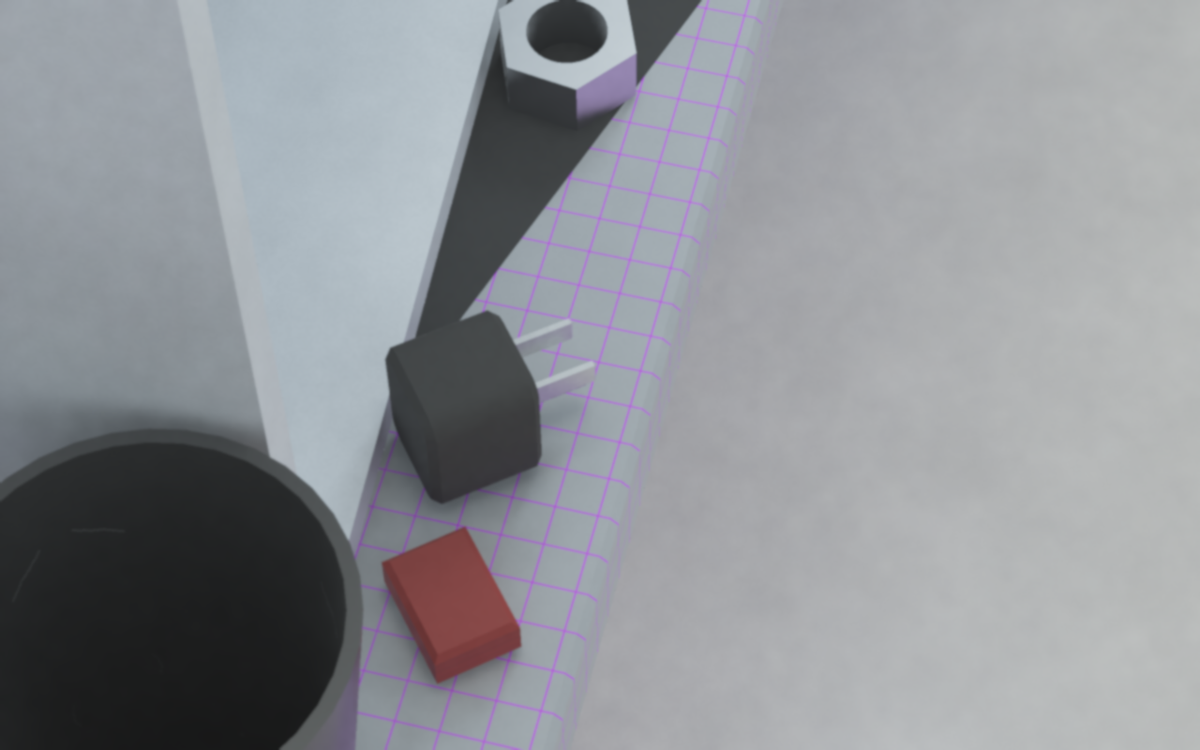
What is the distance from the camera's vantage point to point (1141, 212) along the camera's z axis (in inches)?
69.00

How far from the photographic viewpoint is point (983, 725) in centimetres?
156.6

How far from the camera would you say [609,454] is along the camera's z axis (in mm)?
661

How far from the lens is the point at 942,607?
160.5cm

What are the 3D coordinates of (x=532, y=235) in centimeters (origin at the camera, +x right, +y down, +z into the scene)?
(-1.6, -3.4, 69.4)

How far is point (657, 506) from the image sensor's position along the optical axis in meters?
1.642

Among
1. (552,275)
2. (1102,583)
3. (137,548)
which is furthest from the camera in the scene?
(1102,583)

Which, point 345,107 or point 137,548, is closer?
point 137,548

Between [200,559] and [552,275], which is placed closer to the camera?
[200,559]

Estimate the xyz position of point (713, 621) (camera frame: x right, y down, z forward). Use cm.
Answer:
(6.4, 13.8, 160.2)

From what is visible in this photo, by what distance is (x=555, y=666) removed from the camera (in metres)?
0.631

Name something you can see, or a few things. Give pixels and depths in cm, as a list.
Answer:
- block [451,605]: 62.6 cm

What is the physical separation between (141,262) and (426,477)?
0.538 ft

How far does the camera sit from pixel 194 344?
0.512 m

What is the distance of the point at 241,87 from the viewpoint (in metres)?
0.706

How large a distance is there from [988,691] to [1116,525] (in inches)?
5.22

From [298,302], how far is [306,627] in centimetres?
13.3
